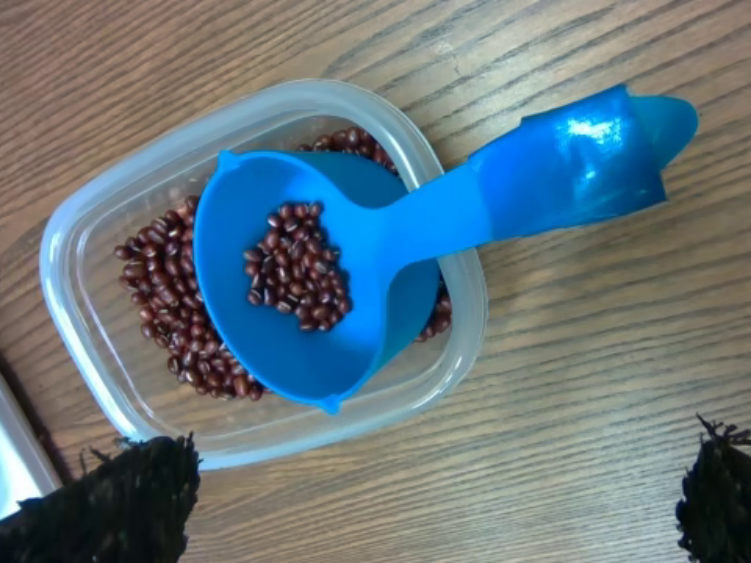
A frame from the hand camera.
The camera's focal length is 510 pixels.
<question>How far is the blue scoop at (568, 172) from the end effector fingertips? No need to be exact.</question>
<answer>Around 65mm, I'd say.</answer>
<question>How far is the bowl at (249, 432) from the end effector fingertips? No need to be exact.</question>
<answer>Around 129mm, I'd say.</answer>
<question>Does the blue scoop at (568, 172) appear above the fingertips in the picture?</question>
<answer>Yes.</answer>
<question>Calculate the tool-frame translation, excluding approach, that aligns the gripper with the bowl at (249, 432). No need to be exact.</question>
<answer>You'd move 77mm left and 64mm down.</answer>
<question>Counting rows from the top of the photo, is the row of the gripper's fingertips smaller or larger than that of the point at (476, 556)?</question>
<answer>The row number is smaller for the gripper's fingertips.</answer>
